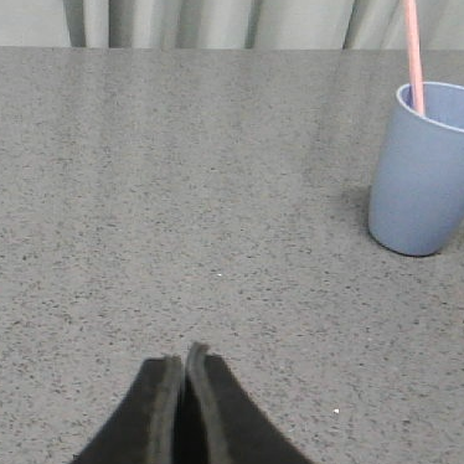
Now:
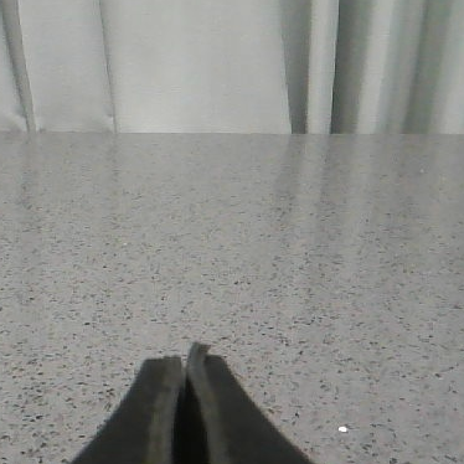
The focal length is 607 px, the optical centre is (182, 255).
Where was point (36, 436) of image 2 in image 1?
out of view
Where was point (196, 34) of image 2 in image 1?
out of view
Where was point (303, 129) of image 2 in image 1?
[82, 43]
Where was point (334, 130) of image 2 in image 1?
[112, 44]
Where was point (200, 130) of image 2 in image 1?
out of view
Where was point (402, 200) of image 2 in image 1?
[169, 142]
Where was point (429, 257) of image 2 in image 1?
[185, 212]
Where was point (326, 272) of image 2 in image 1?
[102, 237]
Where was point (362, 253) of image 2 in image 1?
[133, 211]
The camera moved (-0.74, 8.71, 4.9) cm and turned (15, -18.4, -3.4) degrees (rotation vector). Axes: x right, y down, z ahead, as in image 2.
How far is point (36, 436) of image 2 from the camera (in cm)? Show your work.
Match in image 1: out of view, so can't triangulate
Depth: about 22.7 cm
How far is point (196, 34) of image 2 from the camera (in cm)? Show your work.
Match in image 1: out of view, so can't triangulate
Depth: about 63.5 cm
